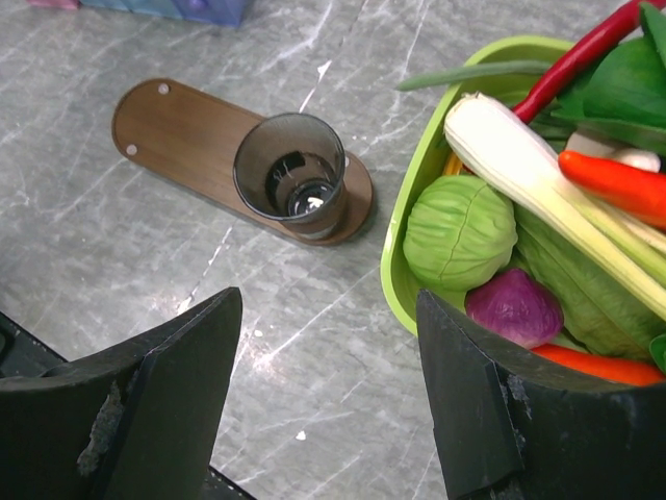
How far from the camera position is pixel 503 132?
1.033 feet

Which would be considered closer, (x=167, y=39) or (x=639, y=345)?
(x=639, y=345)

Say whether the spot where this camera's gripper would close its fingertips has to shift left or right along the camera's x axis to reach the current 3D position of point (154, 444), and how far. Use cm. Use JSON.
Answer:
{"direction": "left", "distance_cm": 3.2}

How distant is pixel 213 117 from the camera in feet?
1.423

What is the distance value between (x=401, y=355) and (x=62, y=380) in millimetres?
351

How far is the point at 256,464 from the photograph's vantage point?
39.3 cm

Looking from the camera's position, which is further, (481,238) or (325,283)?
(325,283)

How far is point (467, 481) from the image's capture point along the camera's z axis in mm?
88

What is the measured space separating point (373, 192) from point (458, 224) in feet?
0.450

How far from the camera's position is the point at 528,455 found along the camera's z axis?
0.062m

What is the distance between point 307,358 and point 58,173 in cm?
36.9

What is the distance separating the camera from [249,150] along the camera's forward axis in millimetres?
306

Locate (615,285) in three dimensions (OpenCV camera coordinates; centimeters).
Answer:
(21.9, 3.0, 32.3)

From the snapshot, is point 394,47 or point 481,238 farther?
point 394,47

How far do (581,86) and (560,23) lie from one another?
14.3 cm

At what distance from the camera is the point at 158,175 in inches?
18.19

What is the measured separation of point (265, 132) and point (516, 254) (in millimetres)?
248

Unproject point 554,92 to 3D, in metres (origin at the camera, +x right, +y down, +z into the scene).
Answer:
(0.179, -0.130, 0.339)

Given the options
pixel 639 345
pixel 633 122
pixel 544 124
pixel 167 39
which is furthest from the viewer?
pixel 167 39

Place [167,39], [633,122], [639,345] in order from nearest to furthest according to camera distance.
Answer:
1. [633,122]
2. [639,345]
3. [167,39]

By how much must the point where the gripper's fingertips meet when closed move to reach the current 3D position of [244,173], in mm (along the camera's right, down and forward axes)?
(-66, -74, 155)

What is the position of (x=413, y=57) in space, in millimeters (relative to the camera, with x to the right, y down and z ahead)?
(80, -206, 443)

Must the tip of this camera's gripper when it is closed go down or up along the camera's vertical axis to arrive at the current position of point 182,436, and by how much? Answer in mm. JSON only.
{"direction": "down", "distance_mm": 26}

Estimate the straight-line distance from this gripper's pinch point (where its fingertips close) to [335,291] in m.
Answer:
0.263

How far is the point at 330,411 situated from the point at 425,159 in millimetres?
250

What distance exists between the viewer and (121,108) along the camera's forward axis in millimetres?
452

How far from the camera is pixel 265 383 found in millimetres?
405
